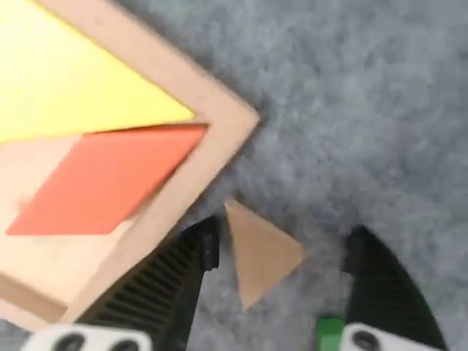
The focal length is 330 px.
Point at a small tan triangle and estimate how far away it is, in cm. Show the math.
Location: (267, 254)
Endpoints: (234, 255), (300, 244)
Size in the image = sqrt((300 - 234)**2 + (255 - 244)**2) = 67 px
Actual size ~ 2.3 cm
Distance from the camera = focal length * actual size / size in the image = 330 * 2.3 / 67 = 11.3 cm
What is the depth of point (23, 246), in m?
0.12
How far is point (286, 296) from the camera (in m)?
0.13
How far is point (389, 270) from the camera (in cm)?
9.5
